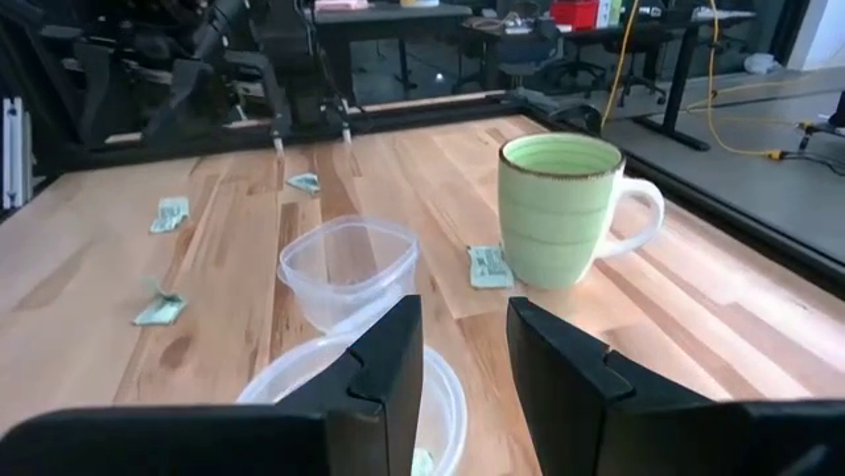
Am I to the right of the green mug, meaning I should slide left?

nope

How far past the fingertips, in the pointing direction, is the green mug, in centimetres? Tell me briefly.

Approximately 17.4 centimeters.

